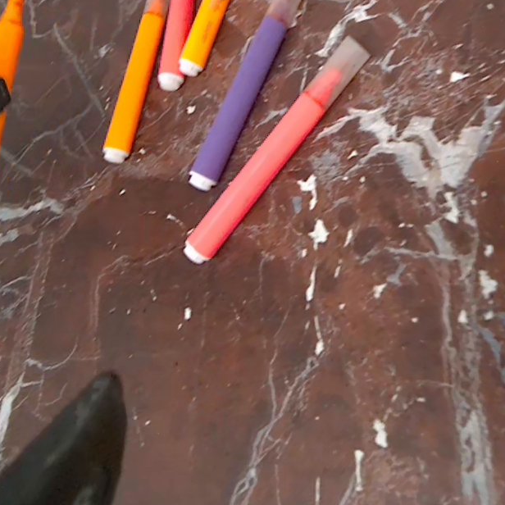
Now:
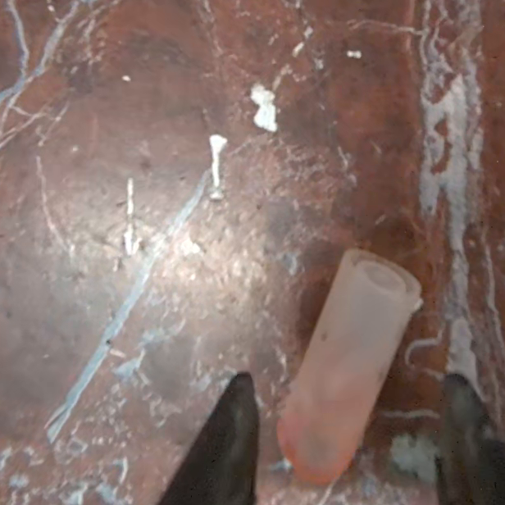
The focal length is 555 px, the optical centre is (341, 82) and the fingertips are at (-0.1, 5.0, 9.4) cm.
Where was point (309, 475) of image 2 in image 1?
out of view
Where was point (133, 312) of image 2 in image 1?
out of view
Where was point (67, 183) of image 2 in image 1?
[289, 481]
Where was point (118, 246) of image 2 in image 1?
out of view
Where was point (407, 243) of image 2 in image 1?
out of view
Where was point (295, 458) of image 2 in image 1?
out of view
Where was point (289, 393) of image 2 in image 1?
out of view
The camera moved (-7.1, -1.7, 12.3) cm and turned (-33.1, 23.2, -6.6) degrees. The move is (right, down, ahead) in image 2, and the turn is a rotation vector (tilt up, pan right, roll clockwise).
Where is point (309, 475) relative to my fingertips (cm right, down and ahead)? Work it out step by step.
In image 1: out of view, so can't triangulate
Estimated depth ~ 10.1 cm
Right of the camera ~ -0.6 cm
Down from the camera ~ 6.7 cm
From the fingertips = (right, down, depth) - fingertips = (-0.6, 6.7, 10.1) - (-0.1, 5.0, 9.4) = (-0.5, 1.7, 0.7) cm
Would the fingertips close on that exact spot? maybe
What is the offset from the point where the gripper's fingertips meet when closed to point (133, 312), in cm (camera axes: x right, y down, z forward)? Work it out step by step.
In image 1: out of view, so can't triangulate
Estimated depth ~ 11.6 cm
Right of the camera ~ -4.3 cm
Down from the camera ~ 4.5 cm
From the fingertips = (right, down, depth) - fingertips = (-4.3, 4.5, 11.6) - (-0.1, 5.0, 9.4) = (-4.2, -0.5, 2.2) cm
Would the fingertips close on that exact spot? no
